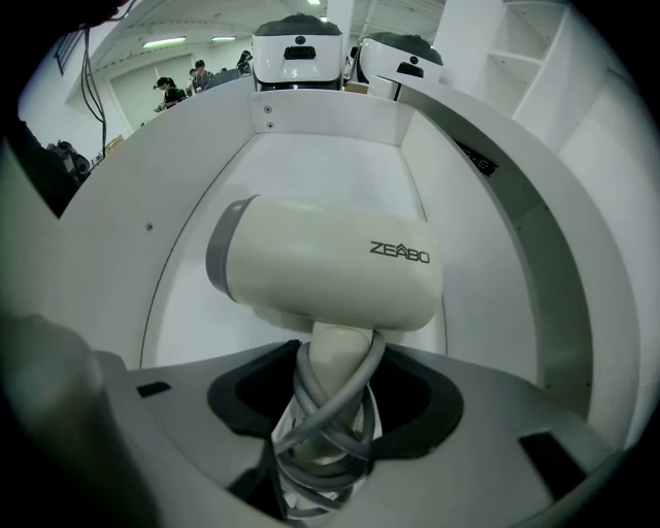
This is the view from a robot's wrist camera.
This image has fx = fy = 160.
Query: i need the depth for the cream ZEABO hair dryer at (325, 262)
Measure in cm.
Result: Approx. 7.1 cm.
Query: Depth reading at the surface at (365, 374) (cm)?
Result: Approx. 7.0 cm.
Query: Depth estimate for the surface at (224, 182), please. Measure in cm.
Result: Approx. 17.9 cm.
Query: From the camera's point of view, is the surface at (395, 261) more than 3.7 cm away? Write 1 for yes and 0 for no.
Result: 1
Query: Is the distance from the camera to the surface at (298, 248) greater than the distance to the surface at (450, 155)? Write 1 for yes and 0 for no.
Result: 0
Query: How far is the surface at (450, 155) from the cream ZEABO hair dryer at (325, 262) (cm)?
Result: Approx. 16.3 cm.
